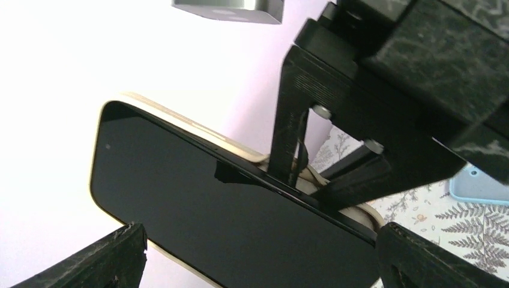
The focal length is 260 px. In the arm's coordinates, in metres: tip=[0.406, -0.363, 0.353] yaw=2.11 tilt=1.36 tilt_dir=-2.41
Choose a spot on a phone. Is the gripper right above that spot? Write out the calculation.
Phone: pixel (246, 231)
Spot straight below the gripper: (314, 267)
Offset right in the picture ~ -0.021 m
Offset up in the picture ~ 0.016 m
Picture right, in the arm's axes = (cos(yaw), sin(yaw)) = (cos(2.11), sin(2.11)) = (-0.513, 0.858)
Picture up, in the arm's axes = (-sin(yaw), cos(yaw)) = (-0.858, -0.513)
Move = offset right * picture right + offset up * picture up = -0.021 * (-0.513, 0.858) + 0.016 * (-0.858, -0.513) = (-0.003, -0.026) m
Goal = tip + move = (0.406, -0.363) + (-0.003, -0.026) = (0.403, -0.389) m
Length of the move = sqrt((-0.003)**2 + (-0.026)**2) = 0.026 m
Lined up (within 0.02 m)? 0.026 >= 0.02, so no
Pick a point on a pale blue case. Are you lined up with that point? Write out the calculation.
Pale blue case: pixel (474, 188)
Spot straight below the gripper: (314, 267)
Offset right in the picture ~ 0.085 m
Offset up in the picture ~ 0.173 m
Picture right, in the arm's axes = (cos(yaw), sin(yaw)) = (cos(2.11), sin(2.11)) = (-0.513, 0.858)
Picture up, in the arm's axes = (-sin(yaw), cos(yaw)) = (-0.858, -0.513)
Move = offset right * picture right + offset up * picture up = 0.085 * (-0.513, 0.858) + 0.173 * (-0.858, -0.513) = (-0.192, -0.016) m
Goal = tip + move = (0.406, -0.363) + (-0.192, -0.016) = (0.214, -0.379) m
Length of the move = sqrt((-0.192)**2 + (-0.016)**2) = 0.193 m
Lined up (within 0.02 m)? 0.193 >= 0.02, so no
